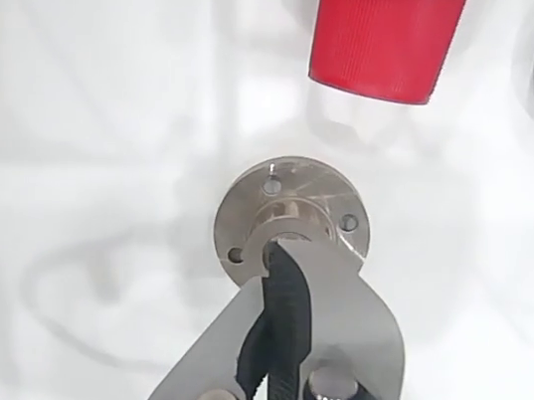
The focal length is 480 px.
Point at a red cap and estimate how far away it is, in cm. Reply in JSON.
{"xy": [384, 19], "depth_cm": 10.6}
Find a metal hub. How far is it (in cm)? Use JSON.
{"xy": [295, 197], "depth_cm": 17.2}
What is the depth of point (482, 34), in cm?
14.8
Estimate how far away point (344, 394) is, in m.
0.086
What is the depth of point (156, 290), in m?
0.202
